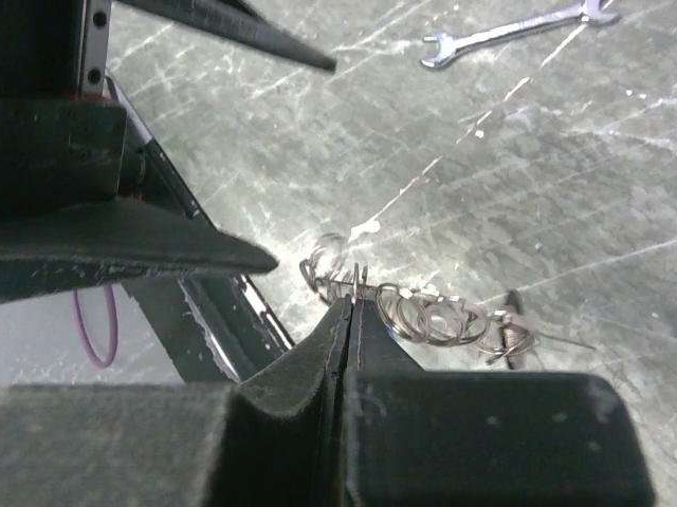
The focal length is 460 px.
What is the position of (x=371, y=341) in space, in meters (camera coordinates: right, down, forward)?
(0.008, 0.020, 0.102)

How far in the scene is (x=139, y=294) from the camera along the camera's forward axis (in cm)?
51.5

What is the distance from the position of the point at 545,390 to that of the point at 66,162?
184 mm

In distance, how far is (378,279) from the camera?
0.415 m

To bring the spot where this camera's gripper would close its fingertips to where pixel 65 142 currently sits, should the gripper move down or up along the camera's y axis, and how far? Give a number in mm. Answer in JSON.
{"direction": "up", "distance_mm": 57}

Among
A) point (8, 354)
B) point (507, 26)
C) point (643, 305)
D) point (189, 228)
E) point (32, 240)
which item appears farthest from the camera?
point (8, 354)

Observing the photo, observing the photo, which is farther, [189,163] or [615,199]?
[189,163]

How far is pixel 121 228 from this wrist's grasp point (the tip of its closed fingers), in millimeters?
90

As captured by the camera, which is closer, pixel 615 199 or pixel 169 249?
pixel 169 249

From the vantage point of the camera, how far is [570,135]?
0.366 metres

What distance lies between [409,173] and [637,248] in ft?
0.645

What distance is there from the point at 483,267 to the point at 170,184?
35.1 centimetres

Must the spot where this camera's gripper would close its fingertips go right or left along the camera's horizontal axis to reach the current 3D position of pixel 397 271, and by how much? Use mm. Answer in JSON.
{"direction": "right", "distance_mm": 47}

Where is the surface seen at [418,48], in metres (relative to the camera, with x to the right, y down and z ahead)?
(0.076, -0.195, 0.429)

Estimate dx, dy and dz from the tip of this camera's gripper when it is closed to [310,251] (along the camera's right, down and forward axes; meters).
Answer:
(-0.032, -0.020, 0.296)

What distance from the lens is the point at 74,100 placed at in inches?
6.54

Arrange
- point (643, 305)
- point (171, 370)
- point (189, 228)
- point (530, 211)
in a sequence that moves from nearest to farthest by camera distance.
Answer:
point (189, 228) < point (643, 305) < point (530, 211) < point (171, 370)

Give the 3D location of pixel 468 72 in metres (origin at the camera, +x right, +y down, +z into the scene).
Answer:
(0.118, -0.165, 0.407)

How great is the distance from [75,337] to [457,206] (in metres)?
0.453

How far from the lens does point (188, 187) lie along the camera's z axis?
514 millimetres

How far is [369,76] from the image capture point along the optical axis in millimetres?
445

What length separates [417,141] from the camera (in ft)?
1.370

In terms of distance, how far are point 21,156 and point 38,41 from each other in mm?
40

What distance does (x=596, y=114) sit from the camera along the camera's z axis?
14.17 inches

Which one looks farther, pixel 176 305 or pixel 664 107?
pixel 176 305

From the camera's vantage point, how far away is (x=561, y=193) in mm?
363

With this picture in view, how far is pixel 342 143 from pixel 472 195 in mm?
138
